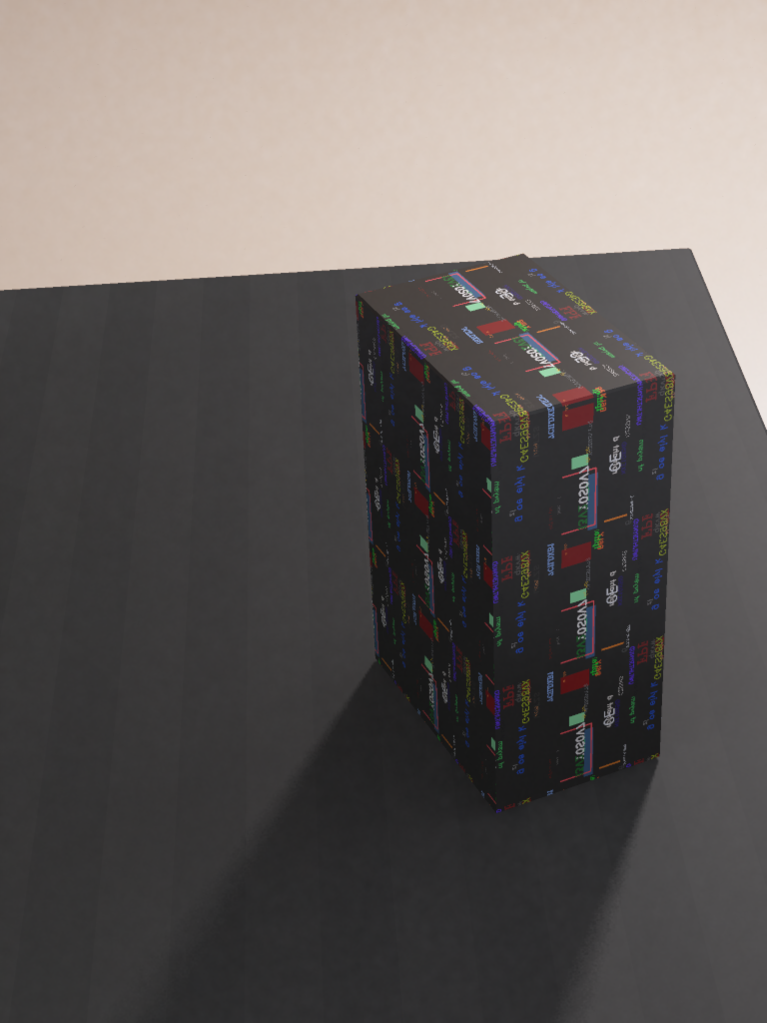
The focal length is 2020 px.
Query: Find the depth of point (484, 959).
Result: 65.5 centimeters.
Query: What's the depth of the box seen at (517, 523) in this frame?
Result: 65.1 centimeters.
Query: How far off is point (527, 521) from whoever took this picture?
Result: 65.3 centimeters.
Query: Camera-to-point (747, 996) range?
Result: 63.7 centimeters.
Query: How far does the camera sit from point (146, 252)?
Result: 253.0 centimeters.
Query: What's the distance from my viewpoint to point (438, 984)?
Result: 64.6 centimeters.
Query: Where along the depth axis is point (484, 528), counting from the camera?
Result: 65.3 centimeters.
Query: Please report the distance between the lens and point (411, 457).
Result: 69.7 centimeters.
